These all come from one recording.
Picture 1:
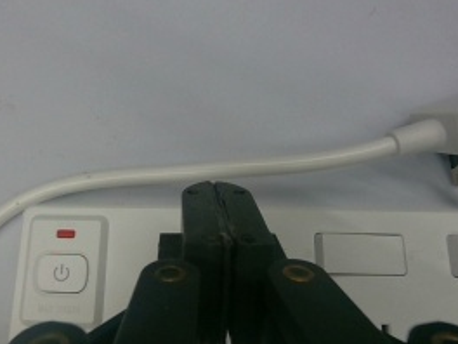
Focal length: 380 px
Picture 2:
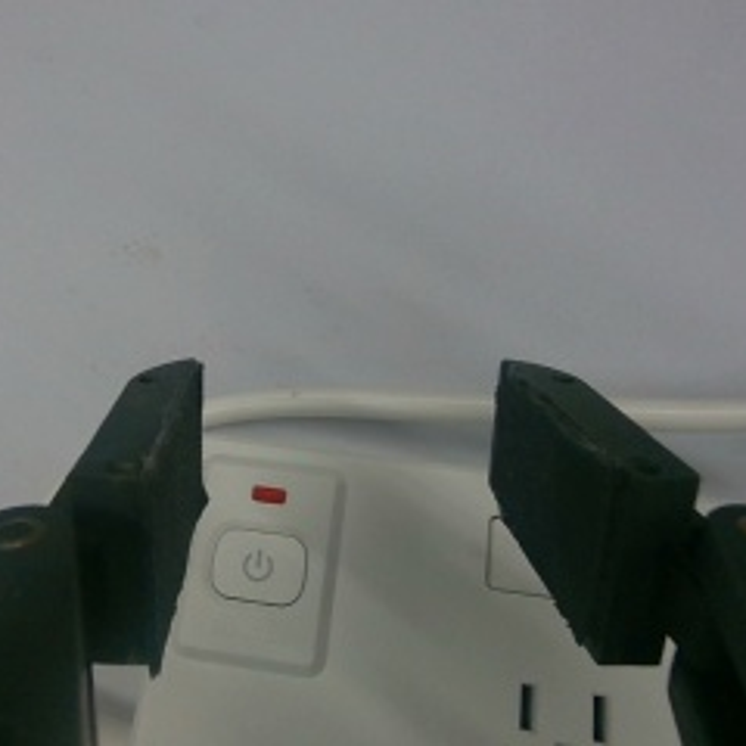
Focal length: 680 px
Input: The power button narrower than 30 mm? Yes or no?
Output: Yes.
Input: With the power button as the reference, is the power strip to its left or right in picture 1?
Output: Right.
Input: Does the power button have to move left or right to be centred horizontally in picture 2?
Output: Right.
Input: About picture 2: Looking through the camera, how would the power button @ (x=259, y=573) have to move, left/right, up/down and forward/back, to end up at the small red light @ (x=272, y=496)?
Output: Right by 2 mm, then up by 14 mm, then forward by 4 mm.
